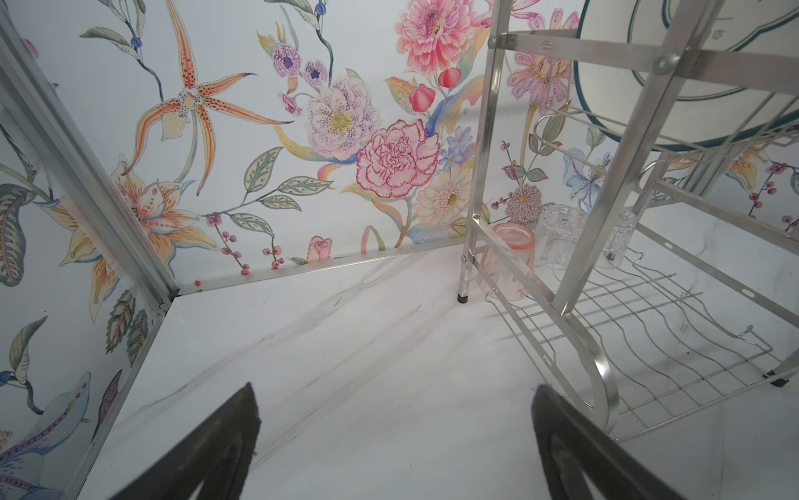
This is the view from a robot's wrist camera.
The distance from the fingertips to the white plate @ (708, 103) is 27.6 cm.
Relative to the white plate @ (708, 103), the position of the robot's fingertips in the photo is lower.
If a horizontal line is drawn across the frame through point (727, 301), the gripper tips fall below it.
